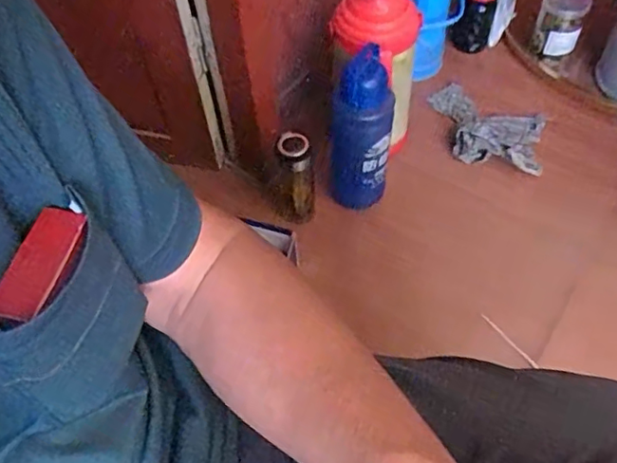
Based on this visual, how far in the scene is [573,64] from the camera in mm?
1228

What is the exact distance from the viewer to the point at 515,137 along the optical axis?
1.15 meters

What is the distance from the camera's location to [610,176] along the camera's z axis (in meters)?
1.12

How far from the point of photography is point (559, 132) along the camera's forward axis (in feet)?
3.86

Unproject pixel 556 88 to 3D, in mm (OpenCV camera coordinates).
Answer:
(543, -313, 1227)

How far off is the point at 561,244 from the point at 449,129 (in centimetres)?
33.5

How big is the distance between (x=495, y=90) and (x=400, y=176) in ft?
1.14

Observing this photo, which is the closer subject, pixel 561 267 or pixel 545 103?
pixel 561 267

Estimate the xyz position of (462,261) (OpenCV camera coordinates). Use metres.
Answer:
(0.281, 0.055, 1.023)

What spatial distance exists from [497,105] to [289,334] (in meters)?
1.10

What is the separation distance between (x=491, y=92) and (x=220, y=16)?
2.272 feet

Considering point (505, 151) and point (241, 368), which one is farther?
point (505, 151)

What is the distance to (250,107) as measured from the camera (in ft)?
3.22

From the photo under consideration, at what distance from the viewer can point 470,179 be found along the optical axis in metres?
1.12

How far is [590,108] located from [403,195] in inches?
18.10

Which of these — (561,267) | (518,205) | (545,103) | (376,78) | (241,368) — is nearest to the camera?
(241,368)

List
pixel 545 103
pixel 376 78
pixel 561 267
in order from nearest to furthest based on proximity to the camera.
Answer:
1. pixel 376 78
2. pixel 561 267
3. pixel 545 103

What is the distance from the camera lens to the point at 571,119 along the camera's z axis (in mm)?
1184

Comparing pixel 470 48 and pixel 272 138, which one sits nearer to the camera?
pixel 272 138

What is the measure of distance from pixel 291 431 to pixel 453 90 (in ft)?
3.42

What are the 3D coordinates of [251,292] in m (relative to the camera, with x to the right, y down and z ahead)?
(-0.035, 0.037, 0.337)

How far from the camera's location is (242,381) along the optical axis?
0.33 m

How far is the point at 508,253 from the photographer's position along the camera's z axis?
1.02 meters
